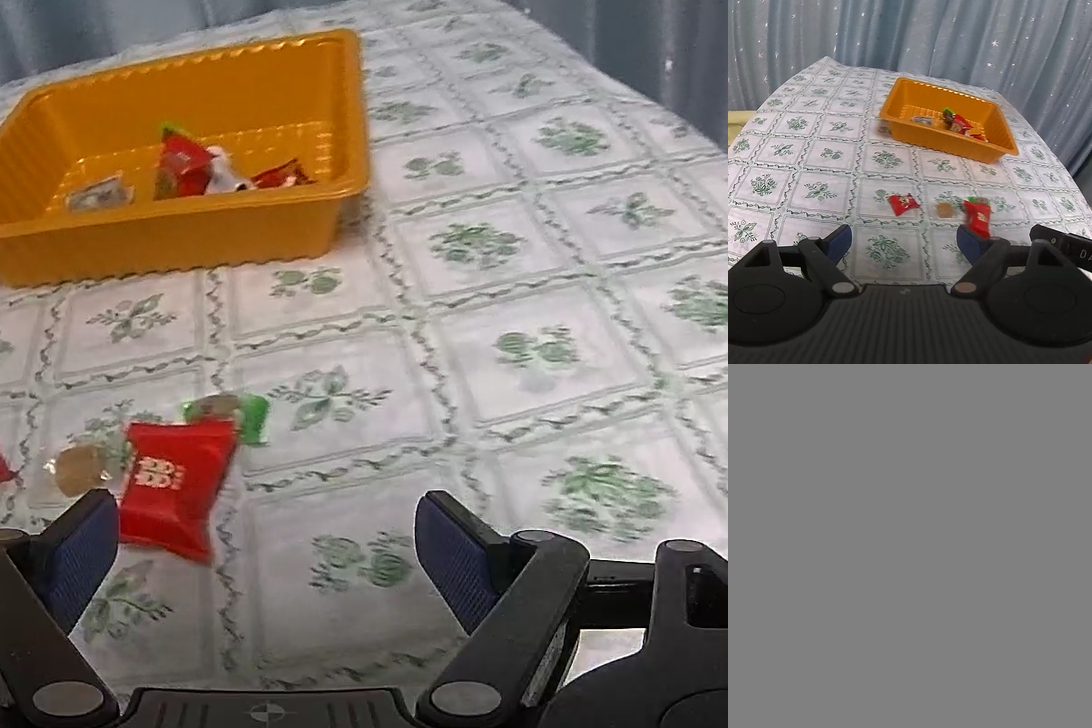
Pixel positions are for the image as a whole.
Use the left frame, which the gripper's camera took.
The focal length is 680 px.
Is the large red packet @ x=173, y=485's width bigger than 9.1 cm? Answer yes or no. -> no
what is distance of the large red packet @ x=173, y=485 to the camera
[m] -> 0.260 m
